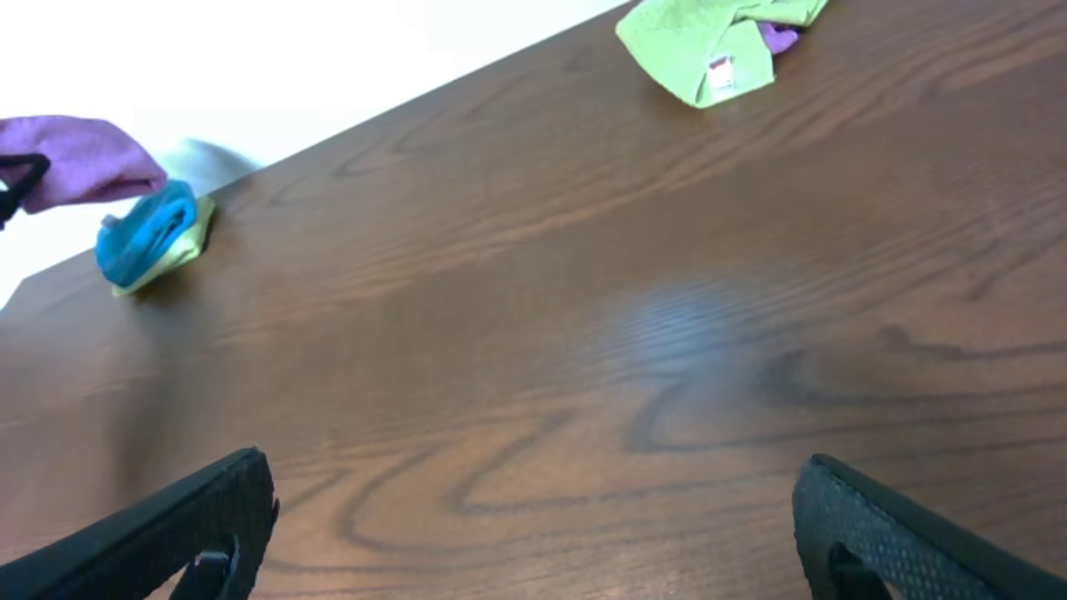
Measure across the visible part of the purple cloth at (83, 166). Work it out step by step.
Physical span ≈ 10.0 cm
Endpoints: (75, 118), (89, 202)
Apparent span = √((89 − 75)² + (202 − 118)²) = 85 px
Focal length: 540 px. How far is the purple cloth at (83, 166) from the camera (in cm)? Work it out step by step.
Depth = focal length × physical span ÷ apparent span = 540 × 10.0 ÷ 85 = 63.5 cm
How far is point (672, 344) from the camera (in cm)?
38.7
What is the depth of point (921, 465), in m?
0.289
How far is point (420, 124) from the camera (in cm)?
70.3
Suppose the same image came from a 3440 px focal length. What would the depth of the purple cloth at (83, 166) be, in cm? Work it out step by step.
Depth = focal length × physical span ÷ apparent span = 3440 × 10.0 ÷ 85 = 404.7 cm
